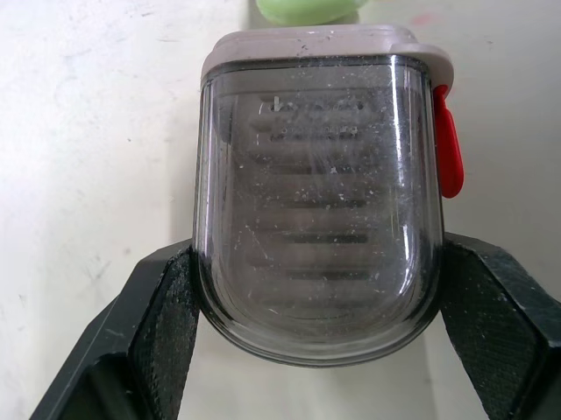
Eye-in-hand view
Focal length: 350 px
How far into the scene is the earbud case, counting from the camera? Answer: I'd need a view that shows the earbud case, and this one doesn't.
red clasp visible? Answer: Yep
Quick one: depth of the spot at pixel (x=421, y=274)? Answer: 79 mm or so.
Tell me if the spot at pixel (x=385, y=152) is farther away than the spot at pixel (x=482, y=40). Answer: Nope
